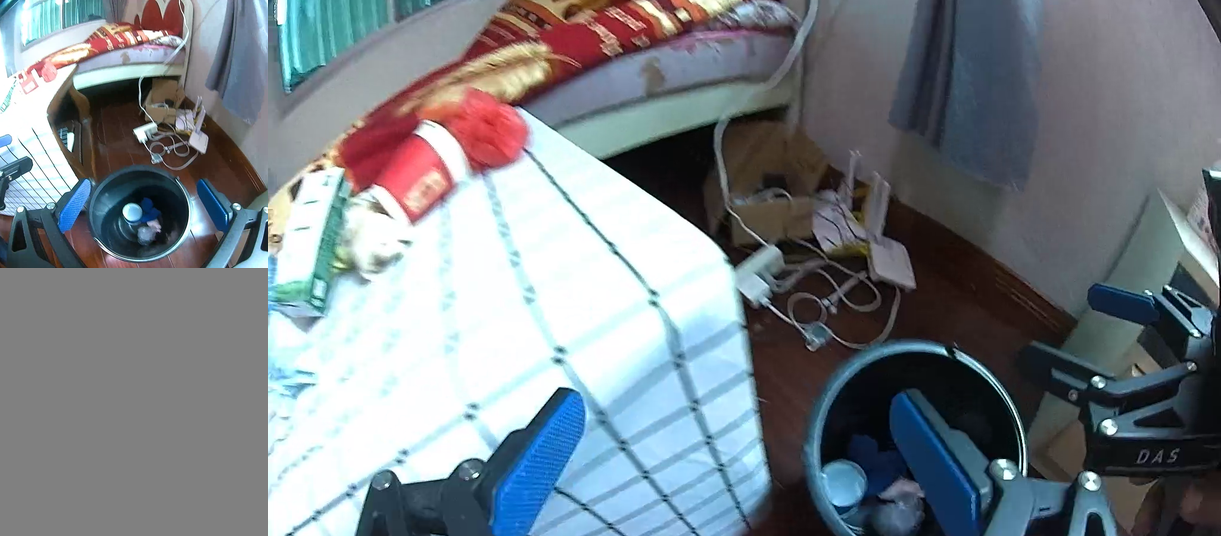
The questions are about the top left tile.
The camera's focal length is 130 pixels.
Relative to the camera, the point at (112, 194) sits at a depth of 34 centimeters.
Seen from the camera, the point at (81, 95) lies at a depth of 65 centimeters.
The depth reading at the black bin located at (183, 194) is 26 centimeters.
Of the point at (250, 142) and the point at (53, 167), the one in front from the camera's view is the point at (53, 167).
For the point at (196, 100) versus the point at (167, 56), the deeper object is the point at (196, 100).
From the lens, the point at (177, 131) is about 73 centimeters away.
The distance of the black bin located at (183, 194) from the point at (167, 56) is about 81 centimeters.
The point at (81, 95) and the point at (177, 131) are 61 centimeters apart.
